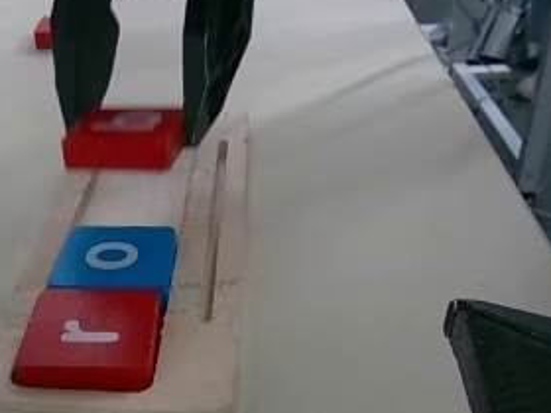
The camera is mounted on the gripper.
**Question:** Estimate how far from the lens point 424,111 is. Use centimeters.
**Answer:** 31.3 centimetres

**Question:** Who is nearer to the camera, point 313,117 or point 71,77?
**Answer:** Point 71,77

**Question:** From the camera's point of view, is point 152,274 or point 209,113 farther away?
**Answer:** Point 209,113

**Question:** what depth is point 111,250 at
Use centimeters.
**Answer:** 20.1 centimetres

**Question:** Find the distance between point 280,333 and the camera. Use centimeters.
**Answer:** 19.4 centimetres

